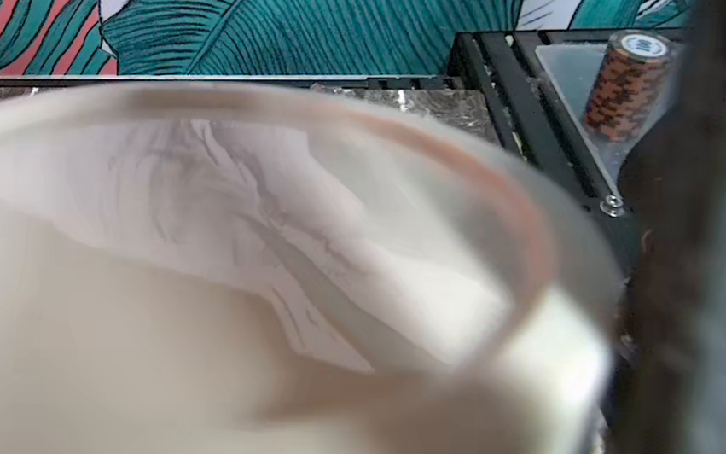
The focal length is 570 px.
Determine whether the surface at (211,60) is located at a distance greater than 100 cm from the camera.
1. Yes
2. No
2
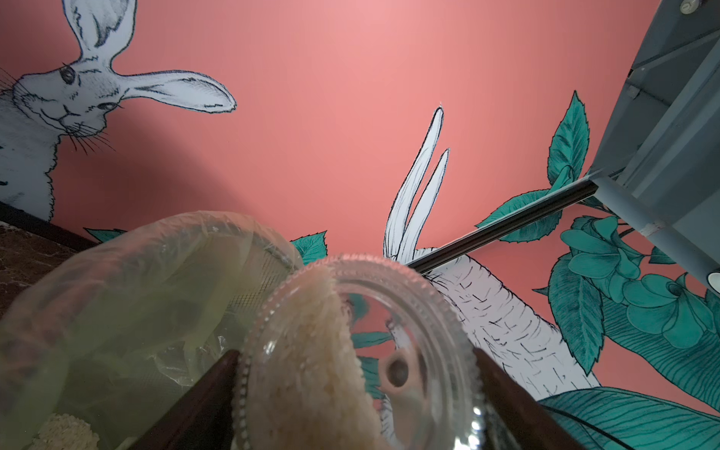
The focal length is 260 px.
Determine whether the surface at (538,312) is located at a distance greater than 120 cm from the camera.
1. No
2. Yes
1
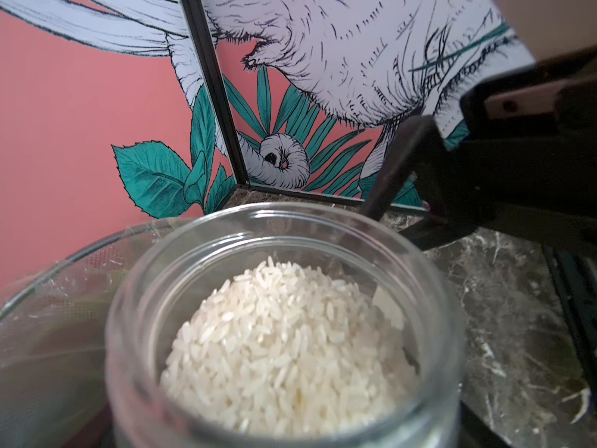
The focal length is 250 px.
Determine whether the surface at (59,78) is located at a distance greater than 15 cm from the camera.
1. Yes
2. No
1
